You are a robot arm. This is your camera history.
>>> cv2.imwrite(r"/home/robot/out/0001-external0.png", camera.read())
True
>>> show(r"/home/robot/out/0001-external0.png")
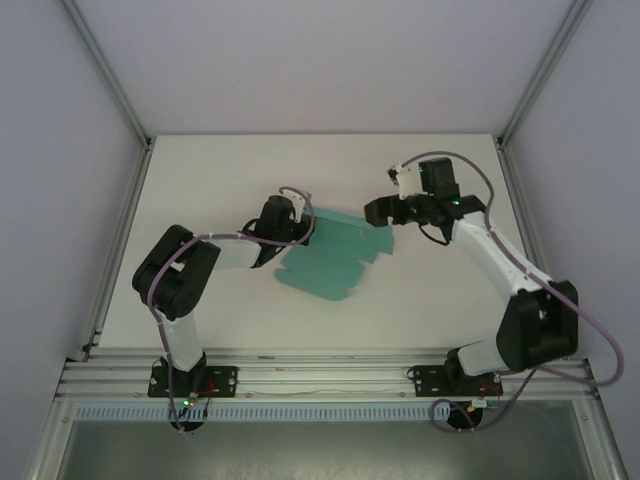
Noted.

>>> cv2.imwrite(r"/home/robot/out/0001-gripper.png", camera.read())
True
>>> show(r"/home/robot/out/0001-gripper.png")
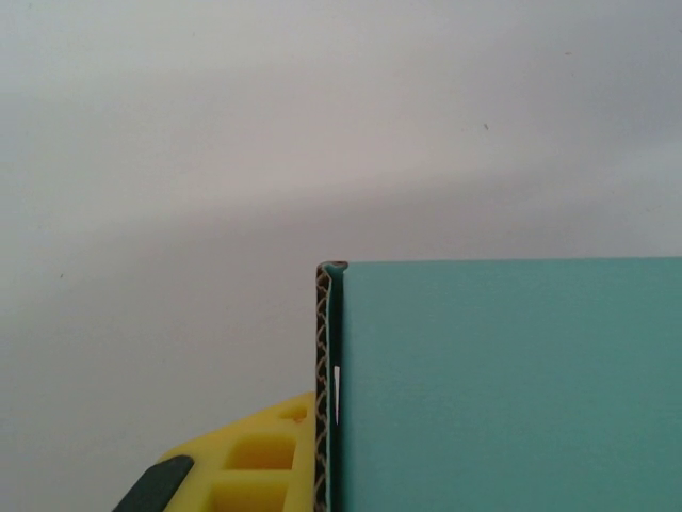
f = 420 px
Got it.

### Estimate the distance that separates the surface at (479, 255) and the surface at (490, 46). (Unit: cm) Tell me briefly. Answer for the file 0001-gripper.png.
Straight line: 16.0 cm.

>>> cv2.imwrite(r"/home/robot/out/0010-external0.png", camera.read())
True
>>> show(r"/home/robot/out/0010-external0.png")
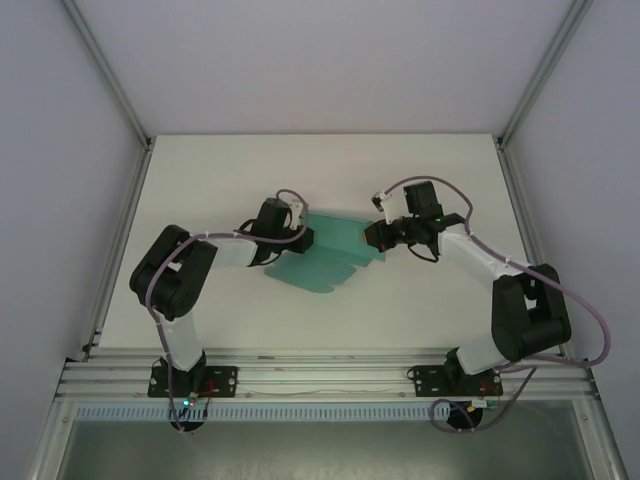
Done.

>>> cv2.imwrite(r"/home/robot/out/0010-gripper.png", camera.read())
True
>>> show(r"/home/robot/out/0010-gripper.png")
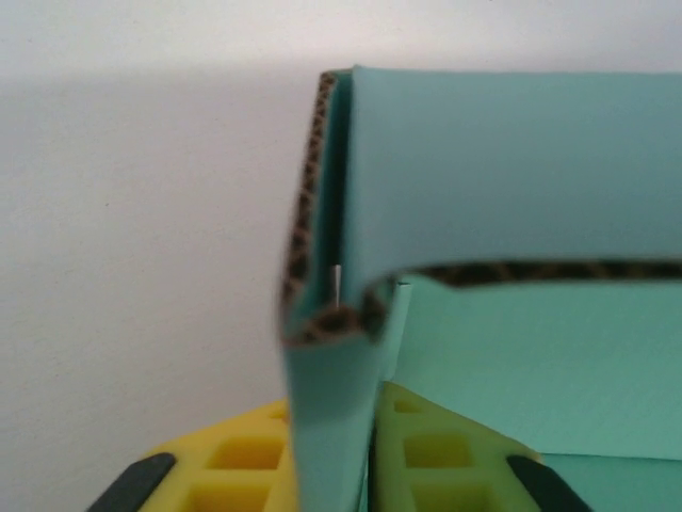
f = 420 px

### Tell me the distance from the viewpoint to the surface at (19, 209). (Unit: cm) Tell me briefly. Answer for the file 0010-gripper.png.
Roughly 10.0 cm from the viewpoint.

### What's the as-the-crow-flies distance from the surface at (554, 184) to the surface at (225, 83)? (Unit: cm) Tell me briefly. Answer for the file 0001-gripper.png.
Estimated: 17.7 cm.

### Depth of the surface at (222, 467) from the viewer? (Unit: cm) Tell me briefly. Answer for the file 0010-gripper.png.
The camera is 6.7 cm from the surface at (222, 467).

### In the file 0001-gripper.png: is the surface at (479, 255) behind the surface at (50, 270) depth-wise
Yes

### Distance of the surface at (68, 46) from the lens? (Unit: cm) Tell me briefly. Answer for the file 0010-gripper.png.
The depth is 11.5 cm.

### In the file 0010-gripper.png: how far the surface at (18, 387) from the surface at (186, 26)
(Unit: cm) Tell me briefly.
Estimated: 11.2 cm.

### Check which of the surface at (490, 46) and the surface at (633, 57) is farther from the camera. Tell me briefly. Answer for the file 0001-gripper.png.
The surface at (633, 57) is deeper.

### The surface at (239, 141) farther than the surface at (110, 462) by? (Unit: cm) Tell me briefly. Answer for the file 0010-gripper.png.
I'd say 3.4 cm.

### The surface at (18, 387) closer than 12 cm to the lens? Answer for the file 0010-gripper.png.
Yes

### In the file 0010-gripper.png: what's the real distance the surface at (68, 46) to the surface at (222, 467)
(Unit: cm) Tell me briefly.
I'd say 11.8 cm.

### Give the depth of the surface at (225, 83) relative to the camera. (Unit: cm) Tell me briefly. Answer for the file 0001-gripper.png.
The surface at (225, 83) sits about 19.4 cm away.

